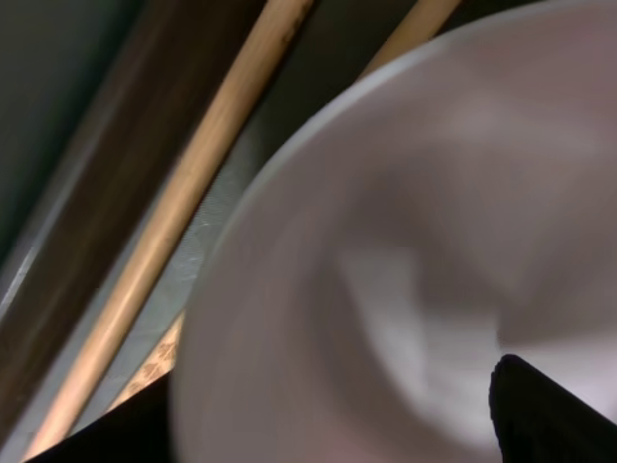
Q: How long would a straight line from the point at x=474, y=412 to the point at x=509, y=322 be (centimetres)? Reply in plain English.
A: Straight-line distance, the point at x=474, y=412 to the point at x=509, y=322: 2.7 centimetres.
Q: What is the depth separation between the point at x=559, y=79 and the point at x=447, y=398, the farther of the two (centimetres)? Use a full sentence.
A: The point at x=447, y=398 sits deeper in the scene than the point at x=559, y=79, by 2.6 centimetres.
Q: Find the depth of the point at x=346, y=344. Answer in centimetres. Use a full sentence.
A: Looking through the camera, the point at x=346, y=344 is about 10.5 centimetres away.
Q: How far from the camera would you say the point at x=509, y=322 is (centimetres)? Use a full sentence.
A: The scene depth at the point at x=509, y=322 is 10.2 centimetres.
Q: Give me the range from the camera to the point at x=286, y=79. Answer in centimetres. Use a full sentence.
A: The camera sees the point at x=286, y=79 at a depth of 9.1 centimetres.
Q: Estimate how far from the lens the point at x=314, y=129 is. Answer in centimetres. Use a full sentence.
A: In camera coordinates, the point at x=314, y=129 has a depth of 8.6 centimetres.
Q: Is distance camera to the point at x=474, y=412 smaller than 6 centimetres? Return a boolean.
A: false
